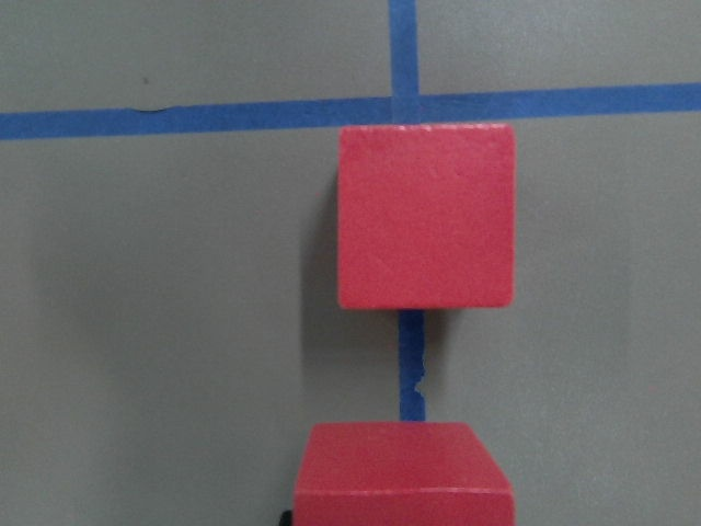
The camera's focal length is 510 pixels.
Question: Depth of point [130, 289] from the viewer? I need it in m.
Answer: 0.197 meters

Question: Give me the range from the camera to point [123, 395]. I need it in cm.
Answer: 20.0 centimeters

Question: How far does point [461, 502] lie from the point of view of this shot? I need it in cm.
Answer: 12.3 centimeters

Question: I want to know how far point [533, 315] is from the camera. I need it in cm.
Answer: 19.0 centimeters

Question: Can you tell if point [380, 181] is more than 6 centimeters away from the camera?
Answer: Yes

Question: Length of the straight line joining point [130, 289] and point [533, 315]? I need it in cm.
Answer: 15.5 centimeters

